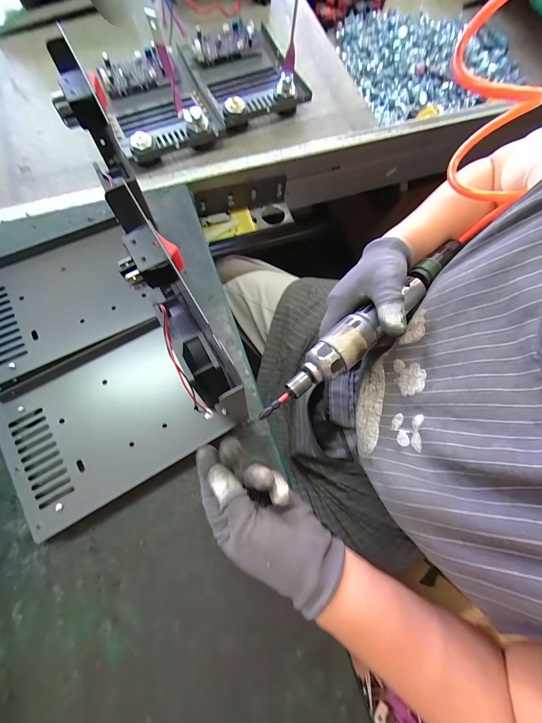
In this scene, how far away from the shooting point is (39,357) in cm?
32.8

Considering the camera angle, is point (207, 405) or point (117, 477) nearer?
point (207, 405)

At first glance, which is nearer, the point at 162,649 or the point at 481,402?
the point at 481,402

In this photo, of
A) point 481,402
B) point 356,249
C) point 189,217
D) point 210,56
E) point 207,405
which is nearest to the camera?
point 481,402

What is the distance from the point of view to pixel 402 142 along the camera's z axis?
0.491 m

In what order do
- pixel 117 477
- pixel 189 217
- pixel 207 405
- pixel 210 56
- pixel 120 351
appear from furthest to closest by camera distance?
pixel 210 56 > pixel 189 217 > pixel 120 351 > pixel 117 477 > pixel 207 405

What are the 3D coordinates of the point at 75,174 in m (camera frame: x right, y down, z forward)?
(-0.282, -0.270, 0.431)

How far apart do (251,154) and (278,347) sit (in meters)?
0.299

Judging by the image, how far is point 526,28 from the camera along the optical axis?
0.622 metres

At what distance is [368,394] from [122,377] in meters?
0.269

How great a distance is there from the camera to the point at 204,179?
1.432 feet

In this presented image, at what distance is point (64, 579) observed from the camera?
11.16 inches

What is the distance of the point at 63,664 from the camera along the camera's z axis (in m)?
0.267

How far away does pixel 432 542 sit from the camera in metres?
0.219

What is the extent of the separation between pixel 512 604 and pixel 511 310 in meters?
0.187

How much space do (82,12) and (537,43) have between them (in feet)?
2.959

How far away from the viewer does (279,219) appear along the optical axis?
55.2 centimetres

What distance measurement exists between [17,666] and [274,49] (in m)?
0.846

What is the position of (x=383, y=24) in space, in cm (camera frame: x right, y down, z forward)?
(24.9, -74.8, 66.2)

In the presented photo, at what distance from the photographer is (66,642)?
0.271m

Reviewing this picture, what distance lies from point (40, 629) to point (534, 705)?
1.304ft

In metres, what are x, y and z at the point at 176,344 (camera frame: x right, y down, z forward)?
(-0.071, -0.013, 0.225)

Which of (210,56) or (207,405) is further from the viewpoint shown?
(210,56)
